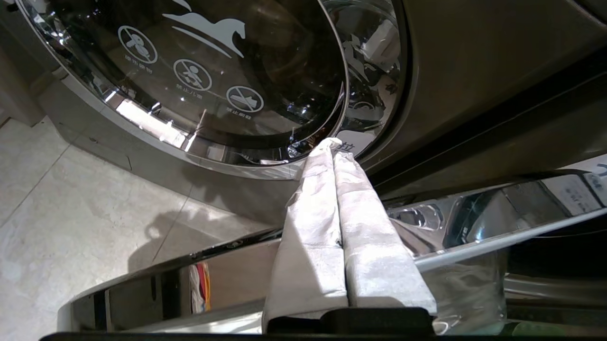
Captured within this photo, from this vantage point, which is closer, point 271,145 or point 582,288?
point 271,145

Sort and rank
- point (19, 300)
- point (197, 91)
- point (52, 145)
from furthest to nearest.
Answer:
1. point (52, 145)
2. point (19, 300)
3. point (197, 91)

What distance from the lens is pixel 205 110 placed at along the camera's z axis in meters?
0.508

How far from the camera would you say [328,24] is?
315 mm

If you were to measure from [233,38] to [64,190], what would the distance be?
73.7cm

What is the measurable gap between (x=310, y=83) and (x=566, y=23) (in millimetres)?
252

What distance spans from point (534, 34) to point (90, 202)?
0.975m

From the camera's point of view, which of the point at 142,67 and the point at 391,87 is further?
the point at 142,67

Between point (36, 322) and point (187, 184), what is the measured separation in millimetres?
453

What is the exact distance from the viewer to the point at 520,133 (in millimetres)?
363

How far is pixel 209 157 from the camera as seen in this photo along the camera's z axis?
1.893ft

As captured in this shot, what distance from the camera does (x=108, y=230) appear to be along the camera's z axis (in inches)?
32.07

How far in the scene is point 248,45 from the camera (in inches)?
14.51

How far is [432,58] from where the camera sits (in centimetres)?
30.4

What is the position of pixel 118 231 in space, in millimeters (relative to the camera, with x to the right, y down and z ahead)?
(-498, 154, 822)

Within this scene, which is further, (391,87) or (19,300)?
(19,300)

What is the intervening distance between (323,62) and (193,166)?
412mm

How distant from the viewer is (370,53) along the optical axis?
319mm

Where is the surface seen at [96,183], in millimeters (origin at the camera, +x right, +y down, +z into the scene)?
(-572, 24, 842)

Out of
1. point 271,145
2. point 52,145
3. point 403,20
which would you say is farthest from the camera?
point 52,145

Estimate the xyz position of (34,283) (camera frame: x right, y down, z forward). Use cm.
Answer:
(-63.5, 25.7, 71.9)

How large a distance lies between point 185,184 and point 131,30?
0.438 metres

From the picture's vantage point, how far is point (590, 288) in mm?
742
